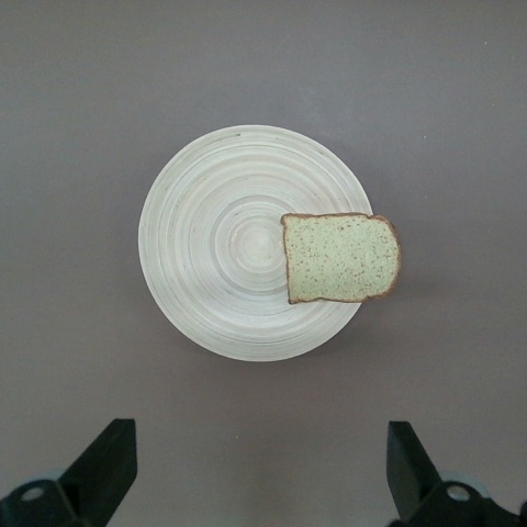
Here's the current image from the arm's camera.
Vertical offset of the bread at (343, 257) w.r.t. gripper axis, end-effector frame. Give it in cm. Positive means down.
-4.4
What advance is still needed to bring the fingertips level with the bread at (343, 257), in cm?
36.0
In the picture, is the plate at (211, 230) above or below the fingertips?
above
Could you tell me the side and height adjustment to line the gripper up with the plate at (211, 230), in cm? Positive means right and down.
[-9.4, -7.7]
